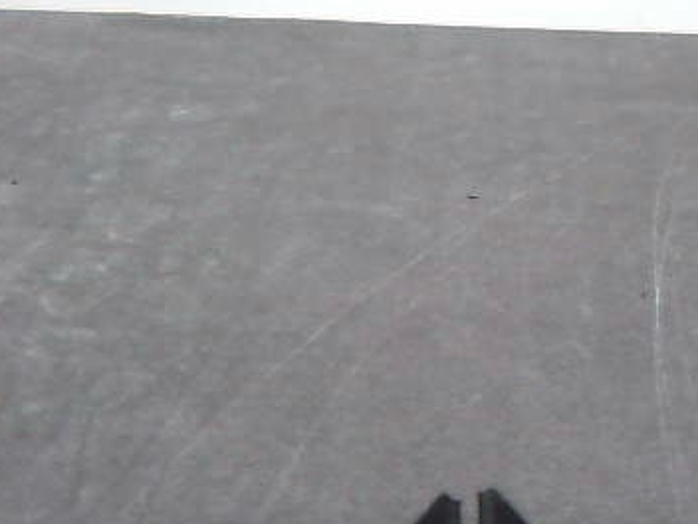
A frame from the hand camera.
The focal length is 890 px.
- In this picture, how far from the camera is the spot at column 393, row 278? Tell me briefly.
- It's roughly 387 millimetres from the lens.
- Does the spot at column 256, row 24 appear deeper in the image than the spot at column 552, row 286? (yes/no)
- Yes.
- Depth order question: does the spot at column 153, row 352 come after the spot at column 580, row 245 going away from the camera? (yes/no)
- No.
